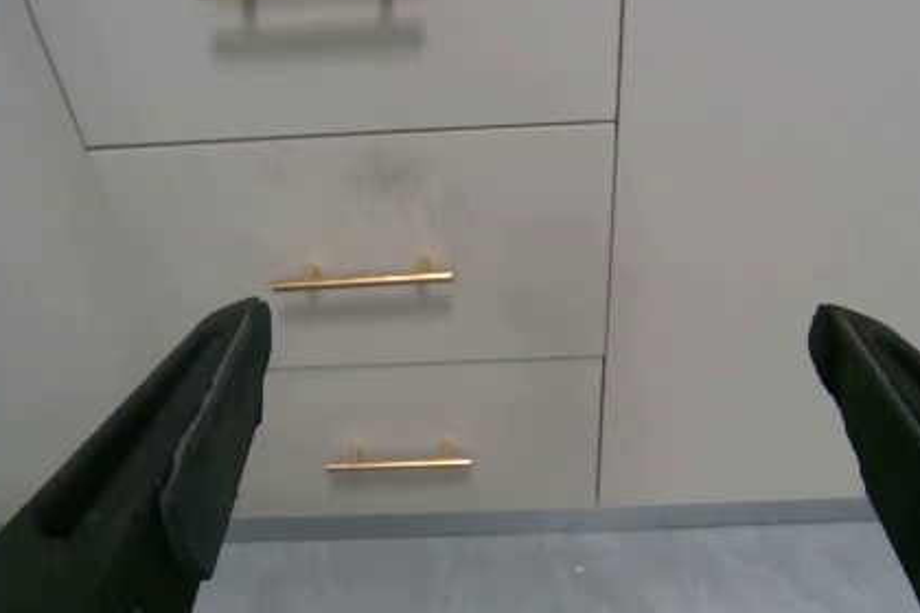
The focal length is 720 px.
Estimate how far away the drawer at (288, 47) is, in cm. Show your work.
True size ~ 41.3 cm
Edges: (49, 47), (616, 47)
Apparent size = 616 - 49 = 567 px
Distance from the camera = focal length * true size / apparent size = 720 * 41.3 / 567 = 52.4 cm
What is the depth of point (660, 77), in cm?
53.6
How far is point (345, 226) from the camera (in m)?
0.615
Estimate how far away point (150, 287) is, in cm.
66.0
